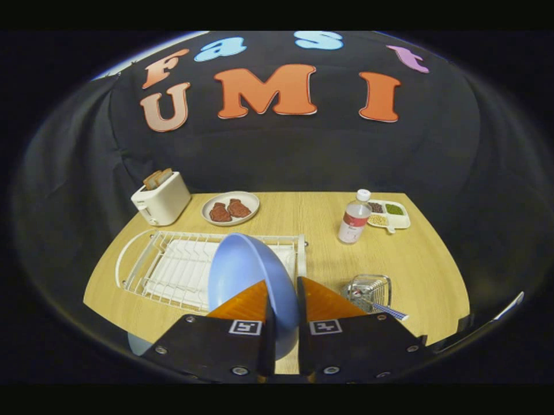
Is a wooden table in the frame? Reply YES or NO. YES.
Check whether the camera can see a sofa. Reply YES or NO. NO.
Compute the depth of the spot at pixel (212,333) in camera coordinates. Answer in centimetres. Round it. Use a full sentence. The spot at pixel (212,333) is at a depth of 6 centimetres.
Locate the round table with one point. This photo doesn't show any round table.
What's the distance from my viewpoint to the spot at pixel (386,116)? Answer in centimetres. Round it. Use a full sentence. The spot at pixel (386,116) has a depth from the camera of 48 centimetres.
